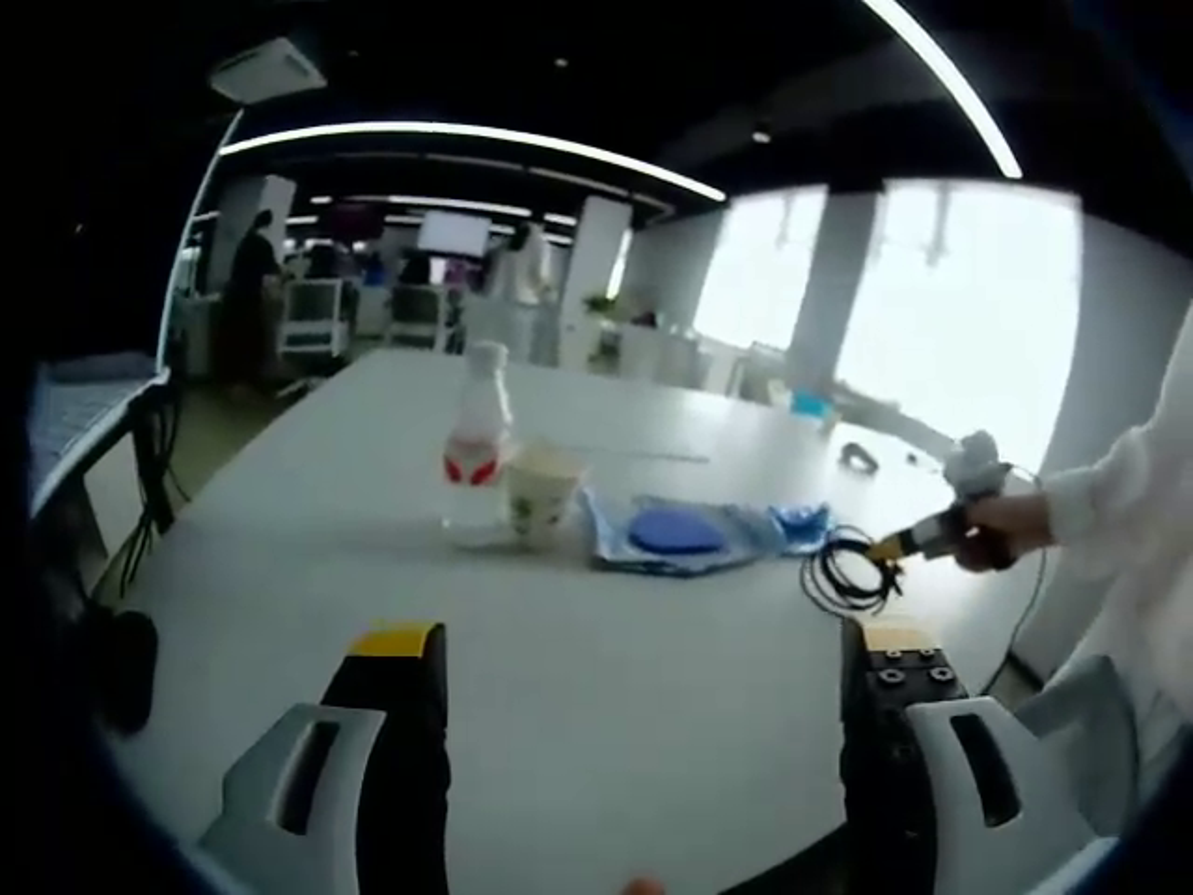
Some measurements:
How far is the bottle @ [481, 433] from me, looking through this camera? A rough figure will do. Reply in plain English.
Depth: 293 mm.
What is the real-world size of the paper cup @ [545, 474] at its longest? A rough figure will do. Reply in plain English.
Approximately 89 mm.
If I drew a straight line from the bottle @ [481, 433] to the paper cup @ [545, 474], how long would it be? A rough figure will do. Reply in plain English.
They're about 62 mm apart.
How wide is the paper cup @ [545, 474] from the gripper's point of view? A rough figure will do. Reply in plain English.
Maybe 60 mm.
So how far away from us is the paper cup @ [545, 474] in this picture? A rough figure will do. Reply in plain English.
320 mm, roughly.
